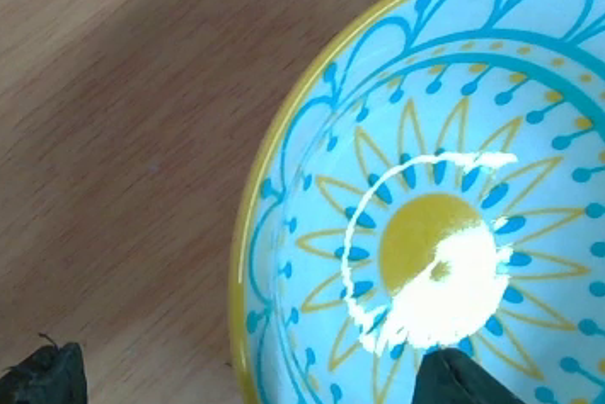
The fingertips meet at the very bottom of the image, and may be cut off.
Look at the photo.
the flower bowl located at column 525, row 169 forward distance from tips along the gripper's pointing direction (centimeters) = 7.8
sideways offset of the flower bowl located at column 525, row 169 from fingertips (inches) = 2.7 right
